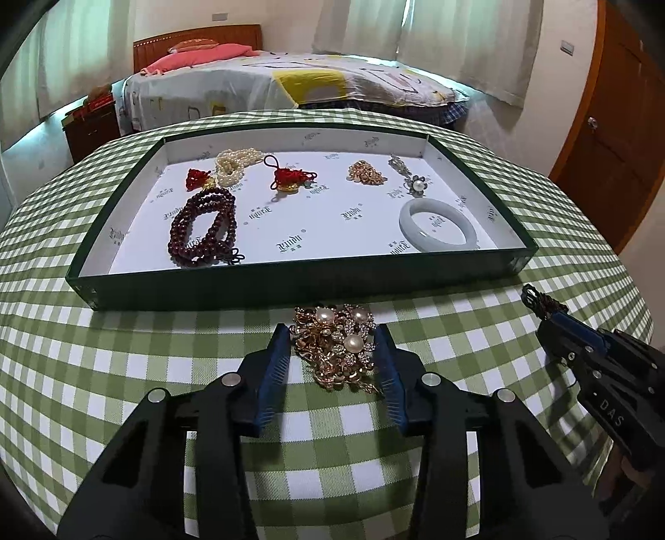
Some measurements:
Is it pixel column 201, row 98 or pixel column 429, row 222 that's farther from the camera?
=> Pixel column 201, row 98.
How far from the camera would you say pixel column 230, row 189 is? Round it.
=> 21 cm.
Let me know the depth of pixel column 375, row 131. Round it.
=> 27 cm.
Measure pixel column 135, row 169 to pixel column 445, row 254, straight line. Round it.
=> 26 cm.
